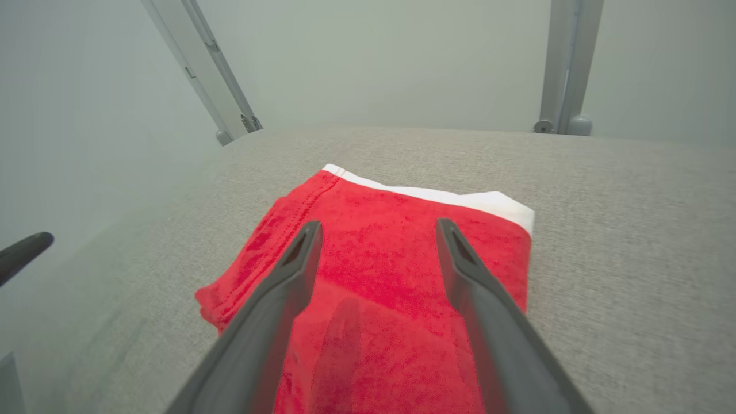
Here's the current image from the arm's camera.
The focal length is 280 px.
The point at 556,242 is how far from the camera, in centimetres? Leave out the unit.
18

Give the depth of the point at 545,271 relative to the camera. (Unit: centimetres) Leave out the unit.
17

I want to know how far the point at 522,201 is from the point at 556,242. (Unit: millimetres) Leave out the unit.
42

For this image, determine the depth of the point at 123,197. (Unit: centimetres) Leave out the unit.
73

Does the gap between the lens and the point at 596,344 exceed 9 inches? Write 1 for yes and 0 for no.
0

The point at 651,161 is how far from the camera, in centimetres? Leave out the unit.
22

